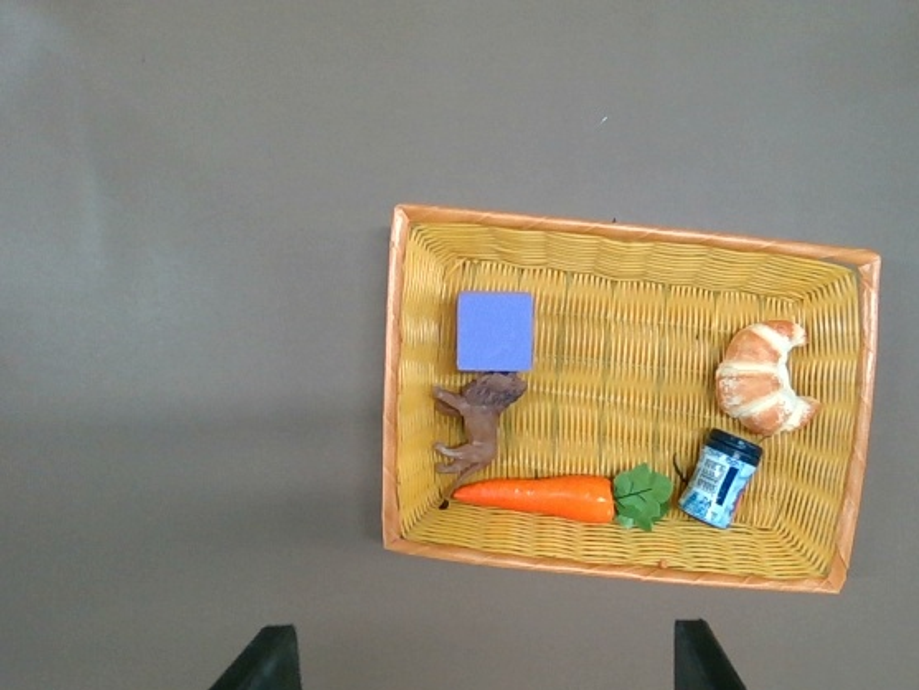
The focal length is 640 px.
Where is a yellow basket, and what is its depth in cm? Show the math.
Location: (644, 306)
Edges: (386, 378), (869, 423)
Size in pixels = sqrt((869 - 386)^2 + (423 - 378)^2) = 485 px
True size: about 39.5 cm
Depth = focal length * true size / size in pixels = 640 * 39.5 / 485 = 52.1 cm
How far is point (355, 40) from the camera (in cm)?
55.6
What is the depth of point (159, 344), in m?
0.58
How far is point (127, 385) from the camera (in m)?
0.58
